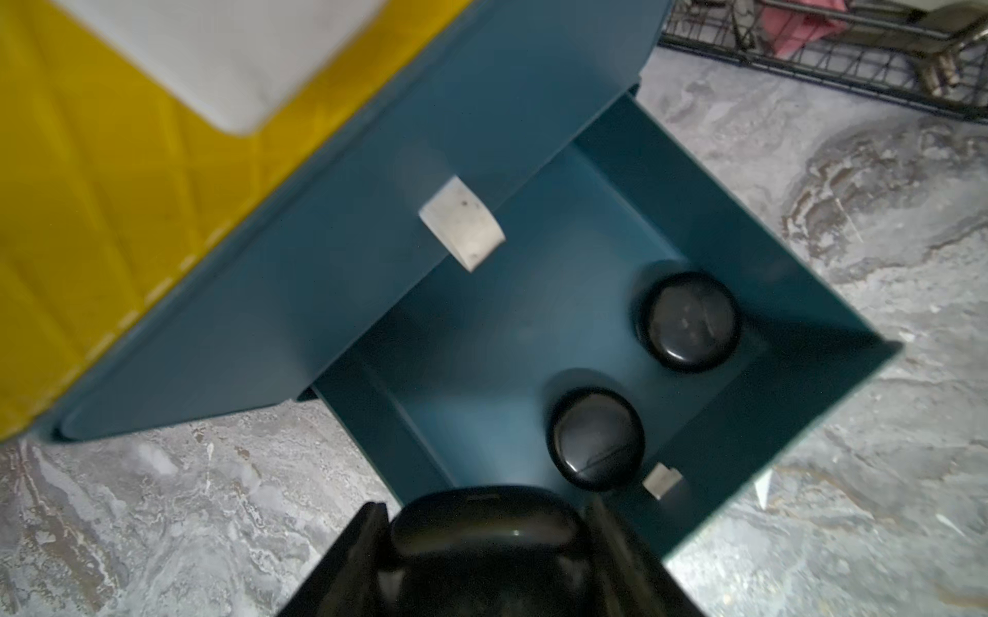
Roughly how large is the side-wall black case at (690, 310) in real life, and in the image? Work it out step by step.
Real size ≈ 4.7 cm
Opposite edges: (690, 273), (690, 371)
Size in pixels = 371 - 273 = 98 px
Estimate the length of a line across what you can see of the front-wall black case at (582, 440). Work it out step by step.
Real size ≈ 4.6 cm
Opposite edges: (549, 440), (644, 440)
Size in pixels = 644 - 549 = 95 px
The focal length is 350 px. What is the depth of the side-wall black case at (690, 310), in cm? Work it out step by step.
Depth = focal length × real size / size in pixels = 350 × 4.7 / 98 = 16.8 cm
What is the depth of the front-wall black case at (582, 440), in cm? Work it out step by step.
Depth = focal length × real size / size in pixels = 350 × 4.6 / 95 = 16.9 cm
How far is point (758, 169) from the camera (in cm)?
19.4
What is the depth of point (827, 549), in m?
0.172
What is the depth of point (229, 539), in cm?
21.4
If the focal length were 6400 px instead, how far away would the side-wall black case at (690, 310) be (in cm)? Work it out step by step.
Depth = focal length × real size / size in pixels = 6400 × 4.7 / 98 = 306.9 cm
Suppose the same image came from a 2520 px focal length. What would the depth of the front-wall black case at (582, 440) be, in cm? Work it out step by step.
Depth = focal length × real size / size in pixels = 2520 × 4.6 / 95 = 122.0 cm
